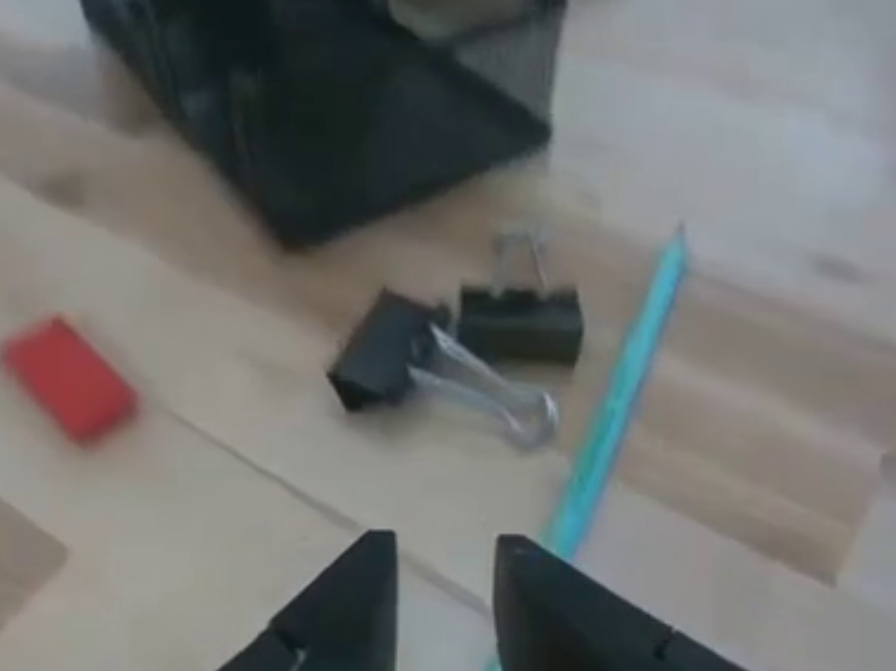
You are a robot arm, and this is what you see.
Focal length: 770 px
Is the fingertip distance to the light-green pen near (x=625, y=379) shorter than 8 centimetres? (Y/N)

N.

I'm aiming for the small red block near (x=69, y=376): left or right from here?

Left.

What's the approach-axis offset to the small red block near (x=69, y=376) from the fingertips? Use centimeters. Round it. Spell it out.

Ten centimetres.

